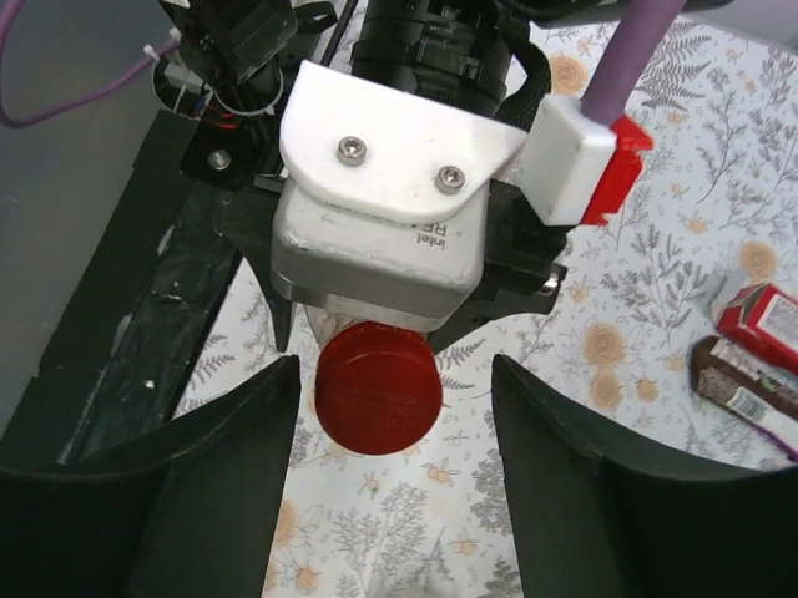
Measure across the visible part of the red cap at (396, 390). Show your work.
Physical size ~ 3.7 cm
Endpoints: (316, 382), (442, 396)
Size in pixels = sqrt((442 - 316)**2 + (396 - 382)**2) = 127 px
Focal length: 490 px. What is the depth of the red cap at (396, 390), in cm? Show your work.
Depth = focal length * physical size / size in pixels = 490 * 3.7 / 127 = 14.3 cm
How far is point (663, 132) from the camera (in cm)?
49.4
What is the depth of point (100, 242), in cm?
43.9
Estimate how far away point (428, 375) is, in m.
0.14
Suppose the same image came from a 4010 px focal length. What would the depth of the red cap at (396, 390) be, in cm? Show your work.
Depth = focal length * physical size / size in pixels = 4010 * 3.7 / 127 = 116.8 cm
